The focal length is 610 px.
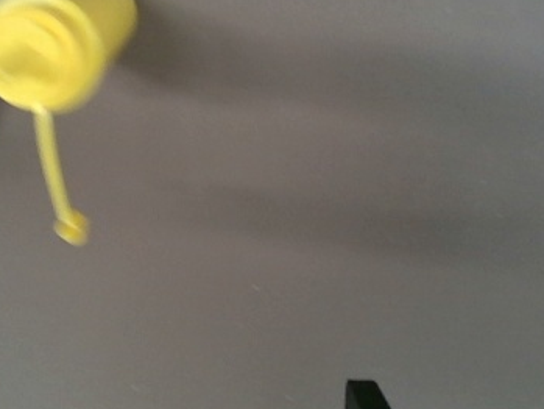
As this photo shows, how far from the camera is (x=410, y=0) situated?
0.365m

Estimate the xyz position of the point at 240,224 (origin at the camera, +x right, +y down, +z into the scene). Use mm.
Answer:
(-22, 13, 418)

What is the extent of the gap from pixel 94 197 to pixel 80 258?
4.9cm

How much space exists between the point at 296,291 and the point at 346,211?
0.071 metres

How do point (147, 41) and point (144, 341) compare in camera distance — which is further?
point (144, 341)

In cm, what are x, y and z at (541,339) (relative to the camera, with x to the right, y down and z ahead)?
(20.4, 10.2, 48.5)

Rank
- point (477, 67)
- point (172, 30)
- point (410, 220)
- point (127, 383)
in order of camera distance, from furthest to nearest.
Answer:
1. point (127, 383)
2. point (410, 220)
3. point (477, 67)
4. point (172, 30)

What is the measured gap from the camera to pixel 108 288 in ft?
1.416

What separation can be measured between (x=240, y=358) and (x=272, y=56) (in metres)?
0.232

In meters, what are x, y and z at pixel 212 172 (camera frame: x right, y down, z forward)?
(-0.040, -0.021, 0.399)

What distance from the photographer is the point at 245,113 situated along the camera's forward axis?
0.384 metres

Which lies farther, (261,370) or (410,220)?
(261,370)

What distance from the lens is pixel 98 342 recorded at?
1.479 feet

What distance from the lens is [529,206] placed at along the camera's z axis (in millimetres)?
434

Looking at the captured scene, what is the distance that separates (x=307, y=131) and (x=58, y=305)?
0.220m

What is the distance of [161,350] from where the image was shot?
45.8 cm

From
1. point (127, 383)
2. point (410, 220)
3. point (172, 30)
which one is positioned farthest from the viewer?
point (127, 383)

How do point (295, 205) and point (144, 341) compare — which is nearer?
point (295, 205)

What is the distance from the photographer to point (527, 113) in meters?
0.404

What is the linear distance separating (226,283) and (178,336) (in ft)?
0.194

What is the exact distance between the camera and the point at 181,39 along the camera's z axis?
0.360 metres

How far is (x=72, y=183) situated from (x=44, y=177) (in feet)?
0.063

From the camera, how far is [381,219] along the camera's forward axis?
1.401 feet
